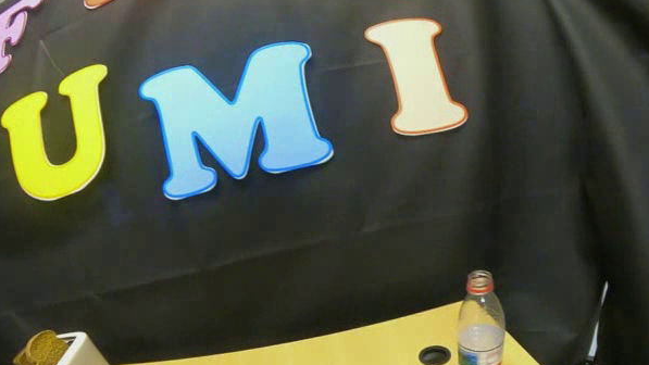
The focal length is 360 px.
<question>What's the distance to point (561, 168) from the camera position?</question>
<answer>67.7 centimeters.</answer>
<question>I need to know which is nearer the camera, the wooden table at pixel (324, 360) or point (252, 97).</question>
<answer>The wooden table at pixel (324, 360).</answer>
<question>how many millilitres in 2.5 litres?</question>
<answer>2.5 litres is 2500 millilitres.</answer>
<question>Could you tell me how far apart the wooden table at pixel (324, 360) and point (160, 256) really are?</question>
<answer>42.5 centimeters.</answer>
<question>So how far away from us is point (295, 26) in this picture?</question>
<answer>70.1 centimeters.</answer>
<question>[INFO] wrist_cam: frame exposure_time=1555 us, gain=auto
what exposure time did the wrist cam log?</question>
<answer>1555 us</answer>
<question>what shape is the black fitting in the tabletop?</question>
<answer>It's round, looking like an oval from this angle.</answer>
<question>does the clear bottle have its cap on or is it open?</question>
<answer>It's open, with no cap on it.</answer>
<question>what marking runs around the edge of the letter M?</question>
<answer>A darker blue outline runs around its edge.</answer>
